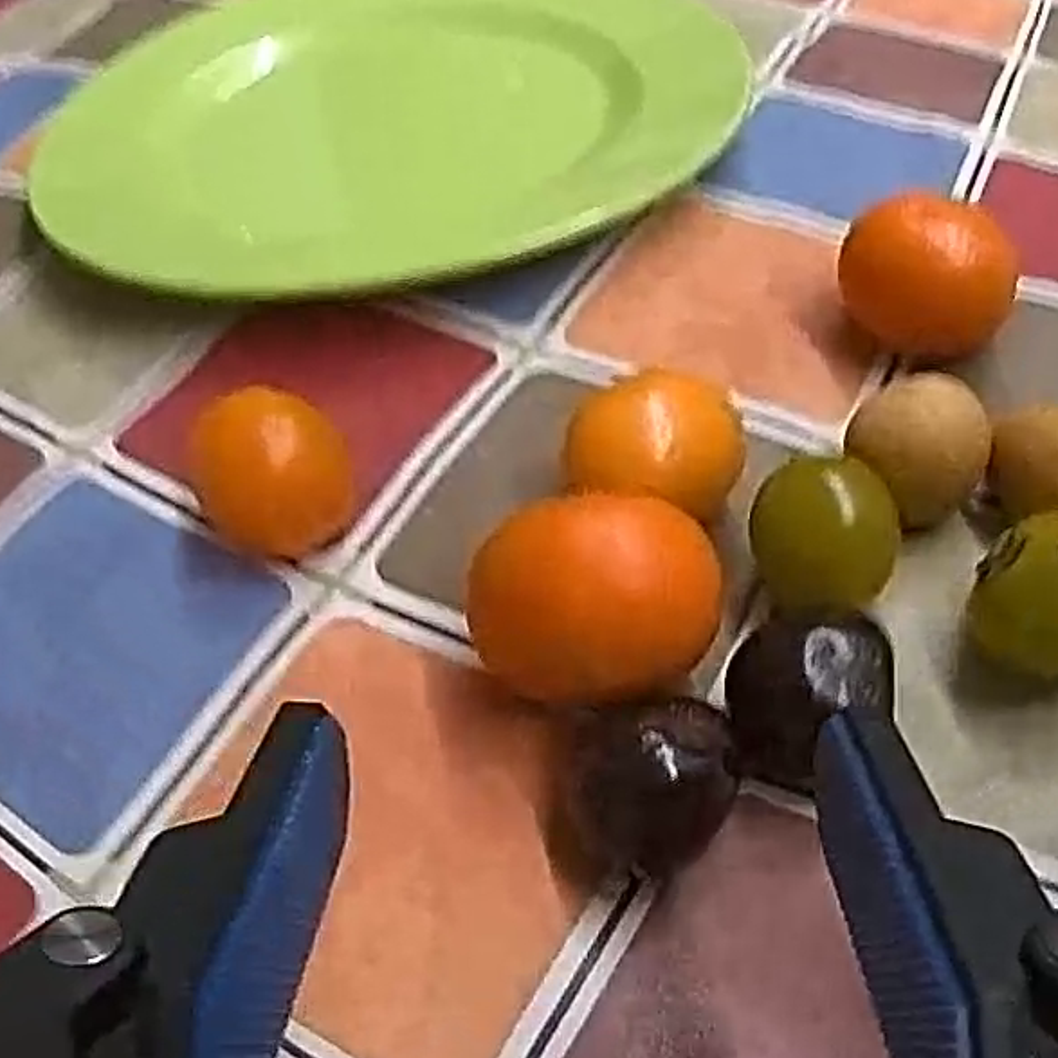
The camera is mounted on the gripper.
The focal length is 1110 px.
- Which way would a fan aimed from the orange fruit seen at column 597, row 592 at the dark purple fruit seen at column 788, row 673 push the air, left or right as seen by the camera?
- Right.
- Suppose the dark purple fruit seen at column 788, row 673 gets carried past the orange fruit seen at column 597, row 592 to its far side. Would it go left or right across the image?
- Left.
